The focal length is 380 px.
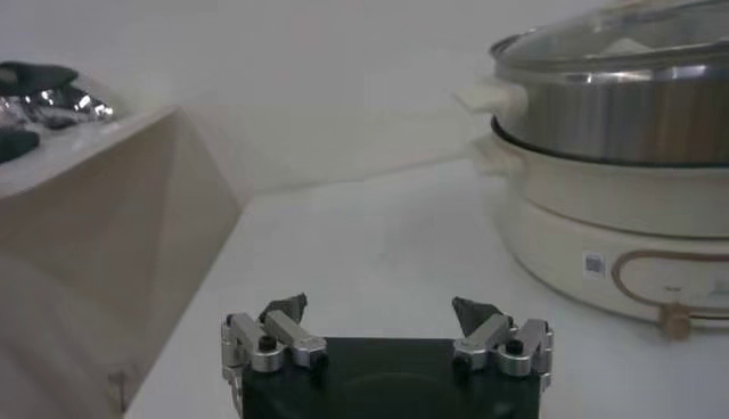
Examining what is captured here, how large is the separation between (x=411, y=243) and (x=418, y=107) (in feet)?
0.940

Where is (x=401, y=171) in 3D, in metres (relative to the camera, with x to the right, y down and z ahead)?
(0.065, -0.073, 0.693)

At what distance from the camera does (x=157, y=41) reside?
604 mm

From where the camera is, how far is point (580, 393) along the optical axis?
274mm

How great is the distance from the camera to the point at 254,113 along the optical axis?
2.174 ft

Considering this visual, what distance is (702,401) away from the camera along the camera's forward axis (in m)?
0.253

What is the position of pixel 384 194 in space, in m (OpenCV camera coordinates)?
(0.031, -0.028, 0.630)

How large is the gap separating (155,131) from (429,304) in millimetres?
586

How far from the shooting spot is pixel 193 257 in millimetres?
808

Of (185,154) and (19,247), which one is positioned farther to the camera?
(19,247)

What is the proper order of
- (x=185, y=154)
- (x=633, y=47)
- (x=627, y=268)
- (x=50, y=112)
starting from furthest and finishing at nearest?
(x=185, y=154) → (x=50, y=112) → (x=633, y=47) → (x=627, y=268)

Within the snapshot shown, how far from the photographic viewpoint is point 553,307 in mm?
349

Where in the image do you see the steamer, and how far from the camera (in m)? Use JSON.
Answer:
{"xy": [615, 171], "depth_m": 0.258}

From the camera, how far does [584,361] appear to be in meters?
0.294

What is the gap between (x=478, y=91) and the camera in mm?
325

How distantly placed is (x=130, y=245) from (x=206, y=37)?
47.1 centimetres

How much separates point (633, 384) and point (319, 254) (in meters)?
0.354

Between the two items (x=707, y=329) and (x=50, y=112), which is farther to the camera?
(x=50, y=112)
